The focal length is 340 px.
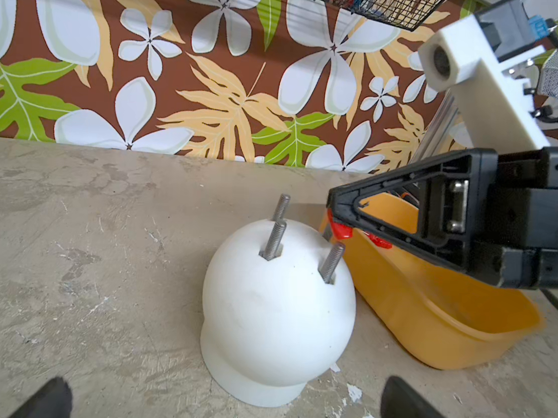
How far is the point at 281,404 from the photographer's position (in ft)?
0.869

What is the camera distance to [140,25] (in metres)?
0.478

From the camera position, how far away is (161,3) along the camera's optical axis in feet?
1.568

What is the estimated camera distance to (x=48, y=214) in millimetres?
336

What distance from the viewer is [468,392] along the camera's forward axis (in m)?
0.361

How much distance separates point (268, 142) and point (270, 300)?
1.714 ft

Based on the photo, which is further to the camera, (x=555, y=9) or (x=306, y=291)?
(x=555, y=9)

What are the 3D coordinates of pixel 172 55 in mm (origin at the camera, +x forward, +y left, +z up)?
(522, 172, 231)

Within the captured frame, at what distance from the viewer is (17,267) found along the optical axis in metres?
0.271

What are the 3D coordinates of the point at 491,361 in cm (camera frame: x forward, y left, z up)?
(41.5, -23.0, -15.9)

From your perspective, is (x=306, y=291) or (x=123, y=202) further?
(x=123, y=202)

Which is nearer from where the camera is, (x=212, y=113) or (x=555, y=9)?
(x=212, y=113)

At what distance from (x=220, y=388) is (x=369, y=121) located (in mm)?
676

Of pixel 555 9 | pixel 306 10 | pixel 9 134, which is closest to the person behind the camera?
pixel 9 134

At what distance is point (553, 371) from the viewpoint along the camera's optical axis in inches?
17.46

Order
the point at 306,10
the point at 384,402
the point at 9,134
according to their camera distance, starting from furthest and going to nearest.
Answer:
the point at 306,10 > the point at 9,134 > the point at 384,402

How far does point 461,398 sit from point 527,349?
16.8cm

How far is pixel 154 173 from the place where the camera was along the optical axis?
489 millimetres

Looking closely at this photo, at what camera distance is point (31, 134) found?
47.5 centimetres

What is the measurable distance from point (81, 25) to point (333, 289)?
0.478 m

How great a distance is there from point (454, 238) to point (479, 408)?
0.230 meters

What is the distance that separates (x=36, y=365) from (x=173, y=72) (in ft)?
1.469

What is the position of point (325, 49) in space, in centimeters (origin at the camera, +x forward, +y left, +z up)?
(65.4, -8.2, 28.0)
